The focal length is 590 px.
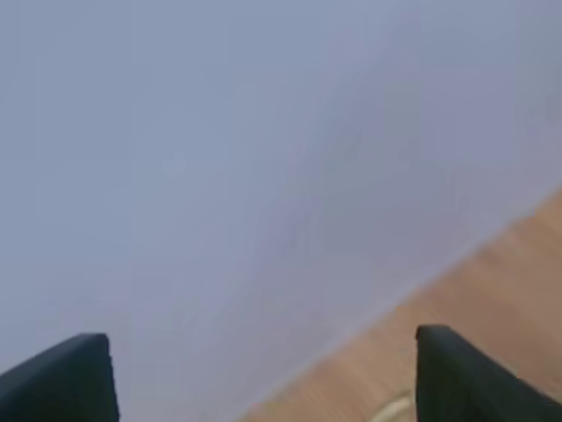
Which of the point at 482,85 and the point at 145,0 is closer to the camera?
the point at 145,0

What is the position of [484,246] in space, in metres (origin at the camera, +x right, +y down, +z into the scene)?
(0.154, 0.027, 0.431)

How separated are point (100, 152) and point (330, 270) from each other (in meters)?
0.17

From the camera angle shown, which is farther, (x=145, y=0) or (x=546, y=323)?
(x=546, y=323)

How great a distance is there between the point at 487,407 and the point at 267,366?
1.085 feet

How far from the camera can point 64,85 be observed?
0.22m

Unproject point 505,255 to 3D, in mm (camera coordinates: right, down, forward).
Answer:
(166, 33, 420)

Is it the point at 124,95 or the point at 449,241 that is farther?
the point at 449,241

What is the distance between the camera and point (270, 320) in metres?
0.37

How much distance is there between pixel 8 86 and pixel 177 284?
135mm

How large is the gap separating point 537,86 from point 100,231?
266mm

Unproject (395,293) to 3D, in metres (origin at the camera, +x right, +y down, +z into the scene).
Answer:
(0.083, 0.060, 0.418)

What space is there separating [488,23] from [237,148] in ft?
0.49

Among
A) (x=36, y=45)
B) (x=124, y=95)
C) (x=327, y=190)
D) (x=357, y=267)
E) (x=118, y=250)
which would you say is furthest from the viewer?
(x=357, y=267)

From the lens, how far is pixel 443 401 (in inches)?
4.10

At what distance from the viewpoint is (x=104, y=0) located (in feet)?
0.69

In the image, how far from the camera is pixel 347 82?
28.3 cm

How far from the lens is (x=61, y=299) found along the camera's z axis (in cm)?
28.5

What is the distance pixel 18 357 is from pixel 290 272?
0.15 meters

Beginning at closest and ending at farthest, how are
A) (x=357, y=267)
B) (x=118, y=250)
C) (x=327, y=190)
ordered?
(x=118, y=250) → (x=327, y=190) → (x=357, y=267)

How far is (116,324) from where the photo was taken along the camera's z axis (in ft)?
1.02

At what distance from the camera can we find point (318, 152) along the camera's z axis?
303 mm

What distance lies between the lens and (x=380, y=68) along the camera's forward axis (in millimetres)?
287
